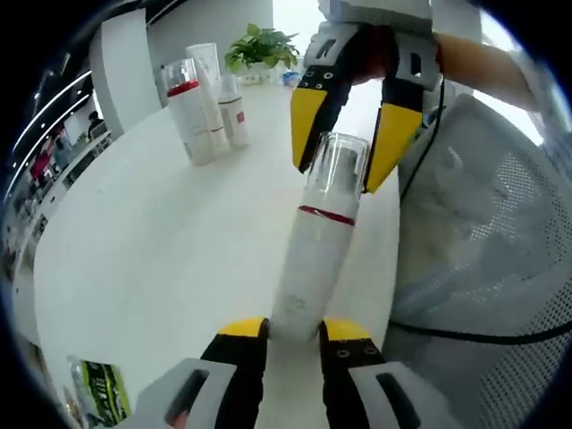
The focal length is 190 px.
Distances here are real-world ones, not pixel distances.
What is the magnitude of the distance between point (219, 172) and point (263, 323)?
0.205 m

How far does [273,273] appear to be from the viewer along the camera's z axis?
0.149m

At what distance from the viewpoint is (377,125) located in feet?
0.236

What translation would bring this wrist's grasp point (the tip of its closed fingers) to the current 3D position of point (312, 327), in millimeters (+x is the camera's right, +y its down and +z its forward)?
(12, 3, -25)

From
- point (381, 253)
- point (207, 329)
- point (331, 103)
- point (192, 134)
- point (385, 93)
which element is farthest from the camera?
point (192, 134)

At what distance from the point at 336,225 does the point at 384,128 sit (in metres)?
0.051

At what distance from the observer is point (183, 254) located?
0.523 feet

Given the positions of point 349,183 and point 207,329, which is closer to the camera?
point 349,183

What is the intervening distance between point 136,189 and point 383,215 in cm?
36.9

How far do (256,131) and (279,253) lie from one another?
0.255 metres

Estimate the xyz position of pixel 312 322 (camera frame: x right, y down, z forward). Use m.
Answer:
(0.009, 0.049, 0.096)

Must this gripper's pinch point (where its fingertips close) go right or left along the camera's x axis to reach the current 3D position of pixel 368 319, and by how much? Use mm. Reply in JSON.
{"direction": "right", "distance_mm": 57}

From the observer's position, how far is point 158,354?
0.336 feet

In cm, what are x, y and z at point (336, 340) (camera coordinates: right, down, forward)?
(2.0, 5.1, 8.0)

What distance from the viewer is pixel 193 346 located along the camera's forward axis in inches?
4.38

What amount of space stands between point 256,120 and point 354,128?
0.202 meters

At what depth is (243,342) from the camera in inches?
2.94

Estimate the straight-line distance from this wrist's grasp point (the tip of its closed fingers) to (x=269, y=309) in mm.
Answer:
19

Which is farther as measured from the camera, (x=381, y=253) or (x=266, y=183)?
(x=266, y=183)

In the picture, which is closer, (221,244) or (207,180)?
(221,244)

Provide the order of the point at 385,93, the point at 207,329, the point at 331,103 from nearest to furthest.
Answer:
1. the point at 385,93
2. the point at 331,103
3. the point at 207,329

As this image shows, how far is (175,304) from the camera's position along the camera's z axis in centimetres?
13.0

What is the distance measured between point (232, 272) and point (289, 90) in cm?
67.2

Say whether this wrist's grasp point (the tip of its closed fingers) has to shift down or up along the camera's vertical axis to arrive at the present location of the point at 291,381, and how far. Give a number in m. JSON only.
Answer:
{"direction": "down", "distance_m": 0.049}

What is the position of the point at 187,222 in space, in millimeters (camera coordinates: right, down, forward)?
(-118, -13, 183)

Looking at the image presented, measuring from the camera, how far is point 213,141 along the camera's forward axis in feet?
0.746

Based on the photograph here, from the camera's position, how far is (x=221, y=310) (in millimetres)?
130
